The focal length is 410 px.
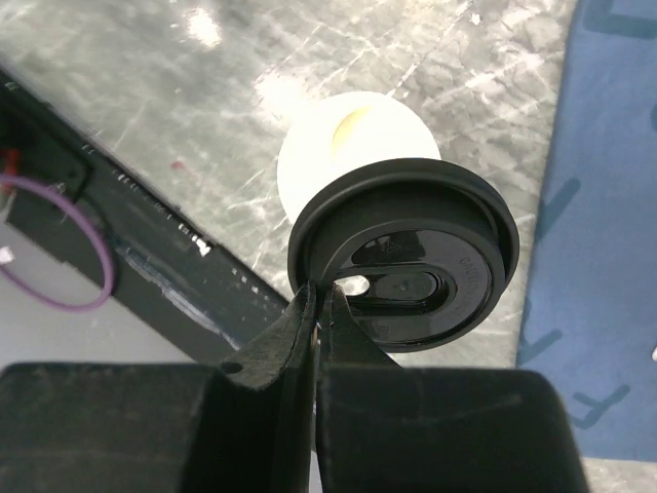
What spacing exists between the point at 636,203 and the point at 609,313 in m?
0.087

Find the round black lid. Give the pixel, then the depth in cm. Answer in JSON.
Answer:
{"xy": [406, 262], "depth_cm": 14.5}

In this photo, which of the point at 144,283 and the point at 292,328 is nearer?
the point at 292,328

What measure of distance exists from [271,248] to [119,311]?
7.26 inches

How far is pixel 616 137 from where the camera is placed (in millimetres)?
256

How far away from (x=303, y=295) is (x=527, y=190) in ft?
0.728

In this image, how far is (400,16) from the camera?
0.857ft

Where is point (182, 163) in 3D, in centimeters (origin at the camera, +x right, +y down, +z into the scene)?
(-12.7, -6.6, 33.2)

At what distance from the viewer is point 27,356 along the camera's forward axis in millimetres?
462

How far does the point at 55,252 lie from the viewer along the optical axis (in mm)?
388

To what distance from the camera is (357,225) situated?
0.431 feet

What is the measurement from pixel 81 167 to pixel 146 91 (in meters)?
0.092

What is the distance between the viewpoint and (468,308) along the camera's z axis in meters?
0.158

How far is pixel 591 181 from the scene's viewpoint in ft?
0.880

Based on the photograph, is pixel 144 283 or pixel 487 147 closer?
pixel 487 147

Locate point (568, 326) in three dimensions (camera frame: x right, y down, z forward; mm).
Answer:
(180, 63, 311)

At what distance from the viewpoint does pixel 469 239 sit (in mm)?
133
